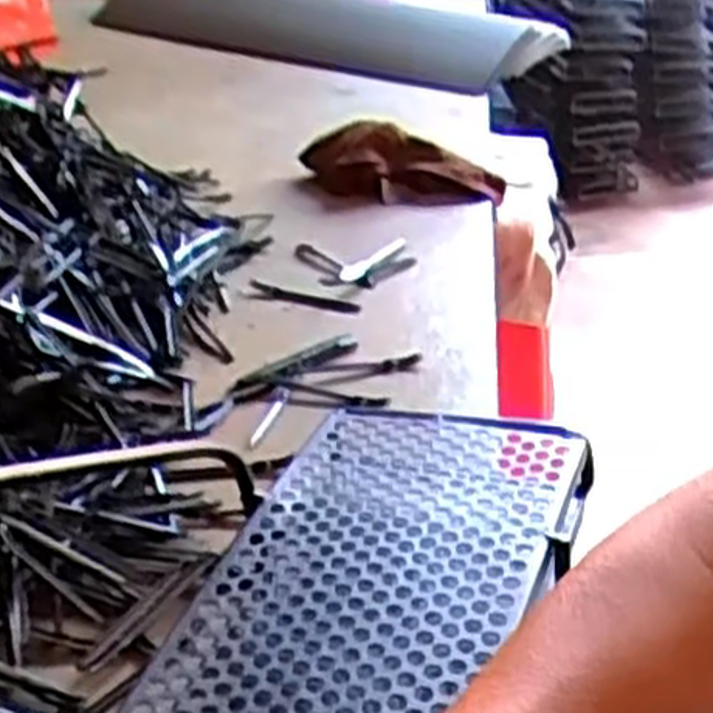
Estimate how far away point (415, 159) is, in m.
1.02
